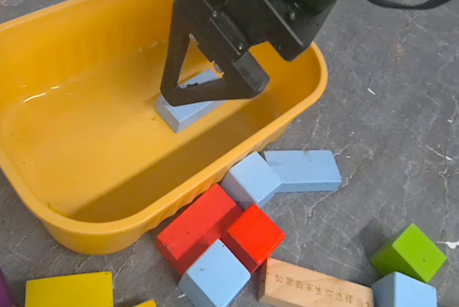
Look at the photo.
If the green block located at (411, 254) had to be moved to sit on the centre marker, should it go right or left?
Left.
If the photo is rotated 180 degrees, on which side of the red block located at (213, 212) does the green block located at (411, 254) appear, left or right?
Left.
